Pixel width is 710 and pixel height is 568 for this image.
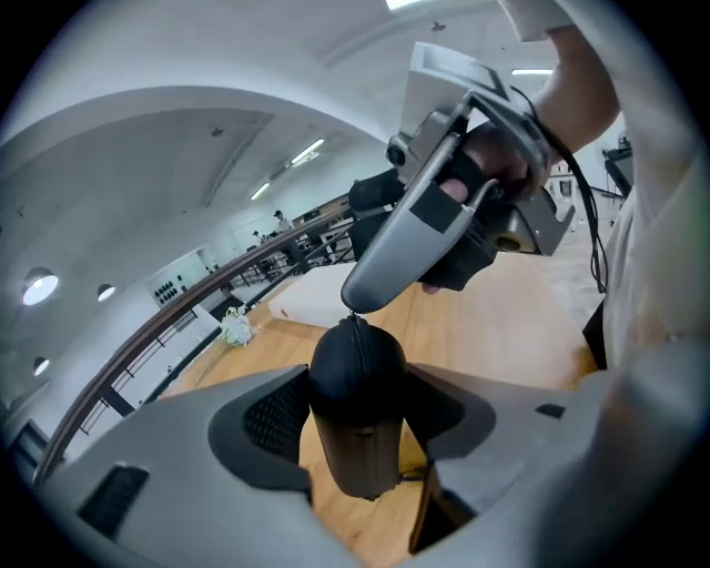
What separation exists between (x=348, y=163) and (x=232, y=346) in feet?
15.965

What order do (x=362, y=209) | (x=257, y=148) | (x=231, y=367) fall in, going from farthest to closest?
(x=257, y=148), (x=362, y=209), (x=231, y=367)

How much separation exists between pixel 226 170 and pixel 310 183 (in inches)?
93.24

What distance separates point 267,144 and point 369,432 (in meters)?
4.743

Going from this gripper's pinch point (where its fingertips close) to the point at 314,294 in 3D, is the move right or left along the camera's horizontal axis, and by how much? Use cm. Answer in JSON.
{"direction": "left", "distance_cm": 11.0}

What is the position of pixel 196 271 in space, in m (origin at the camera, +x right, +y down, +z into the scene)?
(-4.766, -0.357, 4.006)

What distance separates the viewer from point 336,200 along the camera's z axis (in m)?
4.656

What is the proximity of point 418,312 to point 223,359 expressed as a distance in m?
0.557

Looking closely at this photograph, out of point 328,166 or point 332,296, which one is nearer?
point 332,296

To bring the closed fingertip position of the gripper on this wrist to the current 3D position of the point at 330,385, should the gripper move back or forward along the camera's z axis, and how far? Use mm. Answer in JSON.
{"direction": "back", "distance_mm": 21}

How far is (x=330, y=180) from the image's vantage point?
14.342 ft

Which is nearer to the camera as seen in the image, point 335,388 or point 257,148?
point 335,388

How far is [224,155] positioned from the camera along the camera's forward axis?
8.282ft

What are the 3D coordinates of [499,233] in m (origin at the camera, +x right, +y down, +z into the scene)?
(0.092, -0.031, 0.085)

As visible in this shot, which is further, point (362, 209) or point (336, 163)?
point (336, 163)

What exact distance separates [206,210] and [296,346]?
612.1 cm

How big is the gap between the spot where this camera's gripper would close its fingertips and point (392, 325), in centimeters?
22.3

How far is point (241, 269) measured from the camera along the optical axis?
750mm

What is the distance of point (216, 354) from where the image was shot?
17.45 inches

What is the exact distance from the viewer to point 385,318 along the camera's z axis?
13.55 inches

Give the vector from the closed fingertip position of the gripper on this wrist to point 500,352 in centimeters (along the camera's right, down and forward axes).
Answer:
(20.1, 4.5, 7.4)

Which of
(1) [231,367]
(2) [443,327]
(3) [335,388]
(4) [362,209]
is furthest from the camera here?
(4) [362,209]

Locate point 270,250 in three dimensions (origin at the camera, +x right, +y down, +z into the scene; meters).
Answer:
(-0.479, -0.188, 0.896)

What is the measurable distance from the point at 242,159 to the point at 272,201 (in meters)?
2.373

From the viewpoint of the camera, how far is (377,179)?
2.251ft

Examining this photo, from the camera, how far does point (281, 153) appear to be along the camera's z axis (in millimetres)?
3570

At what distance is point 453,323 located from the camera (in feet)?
0.877
